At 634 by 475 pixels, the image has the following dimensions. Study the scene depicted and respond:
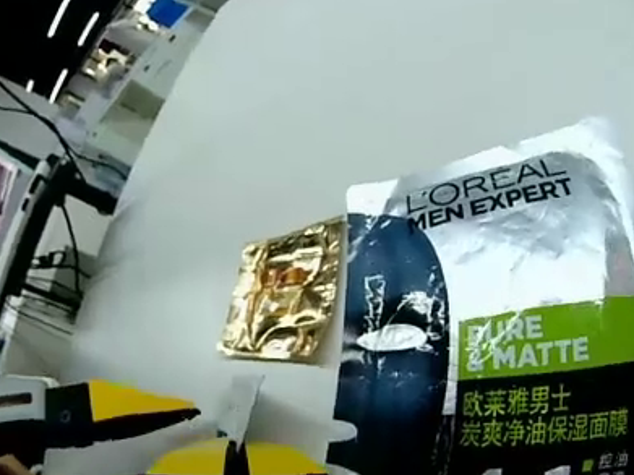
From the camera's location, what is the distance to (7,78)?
302.2cm

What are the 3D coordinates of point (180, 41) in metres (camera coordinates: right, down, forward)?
(-0.855, -1.443, 2.030)

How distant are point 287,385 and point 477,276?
0.09 metres

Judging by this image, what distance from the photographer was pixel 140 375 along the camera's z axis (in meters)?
0.20

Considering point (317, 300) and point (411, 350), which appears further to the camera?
point (317, 300)

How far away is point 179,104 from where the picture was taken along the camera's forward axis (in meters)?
0.49

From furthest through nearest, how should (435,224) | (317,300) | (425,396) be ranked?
(317,300) > (435,224) > (425,396)

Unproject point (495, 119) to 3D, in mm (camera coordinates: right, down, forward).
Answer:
(79, -52, 128)

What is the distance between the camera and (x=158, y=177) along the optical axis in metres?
0.37

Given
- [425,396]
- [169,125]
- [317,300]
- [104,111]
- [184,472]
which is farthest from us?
[104,111]

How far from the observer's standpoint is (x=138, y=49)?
122.92 inches

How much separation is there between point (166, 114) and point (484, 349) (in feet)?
1.90

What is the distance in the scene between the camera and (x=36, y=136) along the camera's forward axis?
2.94 m

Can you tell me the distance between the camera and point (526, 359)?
8.0 cm

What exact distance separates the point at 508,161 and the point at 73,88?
580.1cm

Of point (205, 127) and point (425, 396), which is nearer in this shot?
point (425, 396)

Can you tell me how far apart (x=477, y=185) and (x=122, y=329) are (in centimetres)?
28.3

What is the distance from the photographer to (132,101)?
9.769 feet

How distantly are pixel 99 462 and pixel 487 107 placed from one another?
1.114 feet

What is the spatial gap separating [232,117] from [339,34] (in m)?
0.13

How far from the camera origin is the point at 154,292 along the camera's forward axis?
244mm

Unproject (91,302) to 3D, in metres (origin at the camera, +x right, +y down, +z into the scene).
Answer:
(-0.274, 0.074, 0.351)
